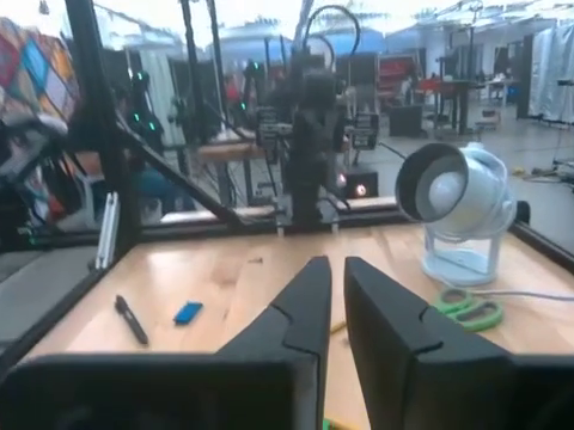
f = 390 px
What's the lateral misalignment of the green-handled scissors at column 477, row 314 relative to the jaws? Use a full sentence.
Relative to the jaws, the side-to-side position of the green-handled scissors at column 477, row 314 is 19.6 cm to the right.
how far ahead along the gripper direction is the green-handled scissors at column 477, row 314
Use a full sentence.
To be level with the green-handled scissors at column 477, row 314, the gripper must still advance 29.0 cm.
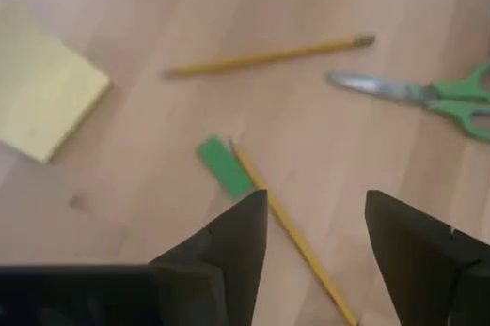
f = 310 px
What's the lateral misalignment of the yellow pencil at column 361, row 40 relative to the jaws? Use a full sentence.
Relative to the jaws, the side-to-side position of the yellow pencil at column 361, row 40 is 6.0 cm to the right.
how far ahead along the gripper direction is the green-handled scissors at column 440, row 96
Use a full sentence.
To be level with the green-handled scissors at column 440, row 96, the gripper must still advance 17.9 cm.
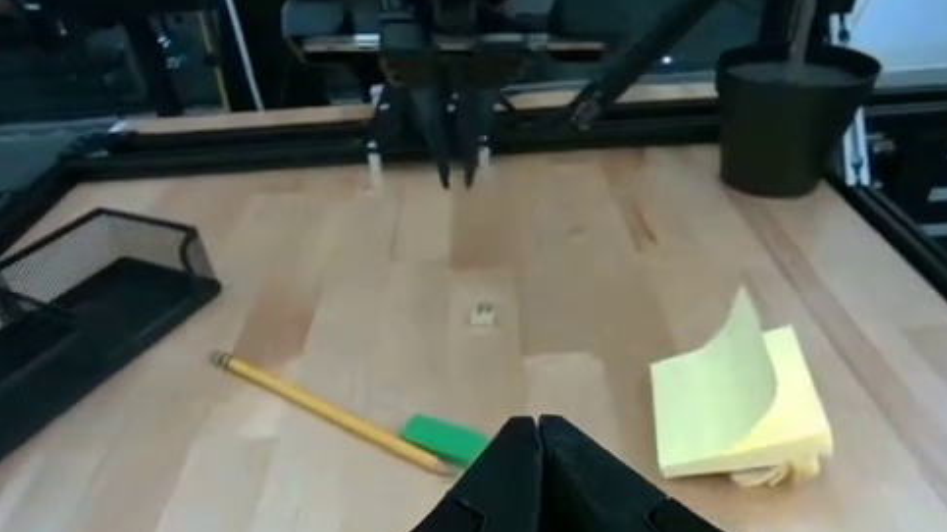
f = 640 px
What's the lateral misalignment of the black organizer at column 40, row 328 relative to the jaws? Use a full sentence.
Relative to the jaws, the side-to-side position of the black organizer at column 40, row 328 is 27.8 cm to the left.
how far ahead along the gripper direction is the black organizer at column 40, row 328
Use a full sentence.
To be level with the black organizer at column 40, row 328, the gripper must still advance 26.8 cm.
